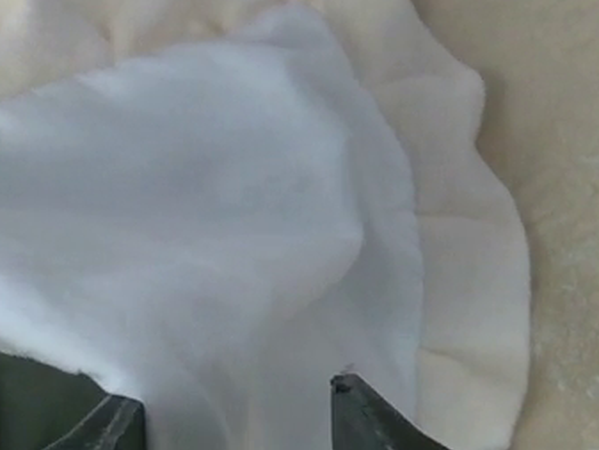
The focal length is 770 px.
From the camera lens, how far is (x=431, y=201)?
0.851 ft

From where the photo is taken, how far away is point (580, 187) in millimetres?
262

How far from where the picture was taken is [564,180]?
0.264 metres

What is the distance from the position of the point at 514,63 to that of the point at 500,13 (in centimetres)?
1.9

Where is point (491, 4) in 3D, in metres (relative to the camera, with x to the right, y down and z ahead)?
(0.067, -0.077, 0.280)

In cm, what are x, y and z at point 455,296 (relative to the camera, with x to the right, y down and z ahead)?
(5.1, 2.4, 25.5)

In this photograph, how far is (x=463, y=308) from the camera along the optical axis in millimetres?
256

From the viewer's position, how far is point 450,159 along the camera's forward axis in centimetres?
26.5

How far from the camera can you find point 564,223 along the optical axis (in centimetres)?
26.4

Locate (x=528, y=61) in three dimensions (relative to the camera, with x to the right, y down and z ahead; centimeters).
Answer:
(7.8, -5.6, 27.2)

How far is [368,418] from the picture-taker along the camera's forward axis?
11.3 cm

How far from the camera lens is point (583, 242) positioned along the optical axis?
0.260 metres

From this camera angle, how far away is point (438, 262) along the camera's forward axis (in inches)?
10.00
